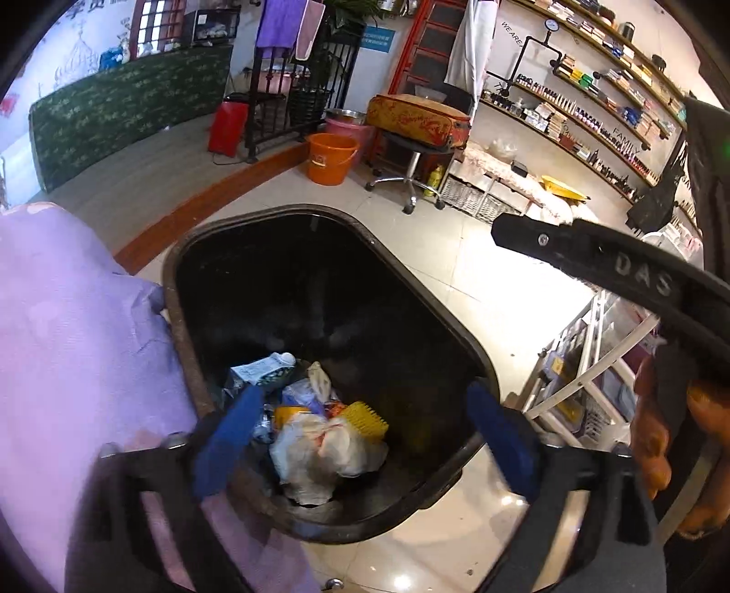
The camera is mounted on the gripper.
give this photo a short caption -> gripper above a bin of rubbish
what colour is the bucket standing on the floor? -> the bucket on the floor is orange.
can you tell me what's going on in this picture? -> a gripper is held over an open container with some crumpled trash at the bottom, in a tiled room with wall shelves full of small bottles and boxes.
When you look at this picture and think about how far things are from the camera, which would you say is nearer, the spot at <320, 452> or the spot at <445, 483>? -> The spot at <445, 483>.
